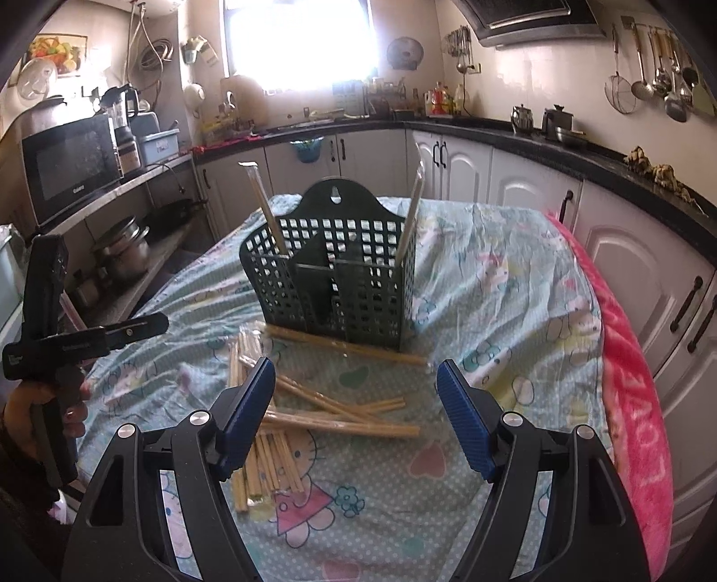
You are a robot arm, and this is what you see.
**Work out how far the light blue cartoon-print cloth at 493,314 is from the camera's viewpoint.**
0.315 metres

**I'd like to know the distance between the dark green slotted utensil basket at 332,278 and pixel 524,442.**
0.221 metres

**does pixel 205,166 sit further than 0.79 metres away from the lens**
Yes

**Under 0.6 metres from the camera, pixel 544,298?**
Yes

